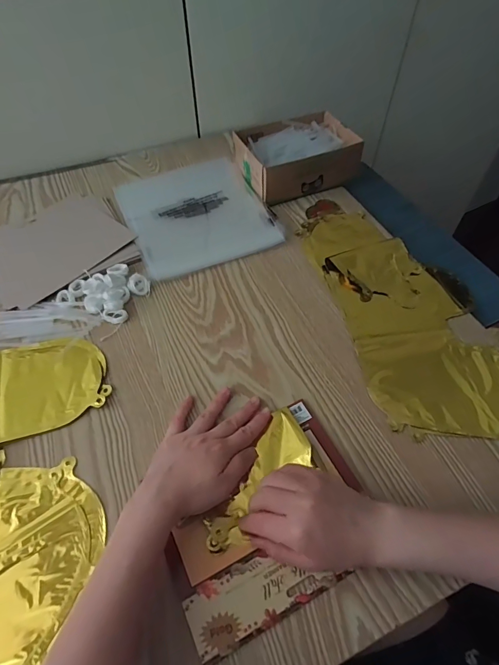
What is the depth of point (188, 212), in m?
0.625
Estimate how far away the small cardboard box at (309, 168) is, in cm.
66.7
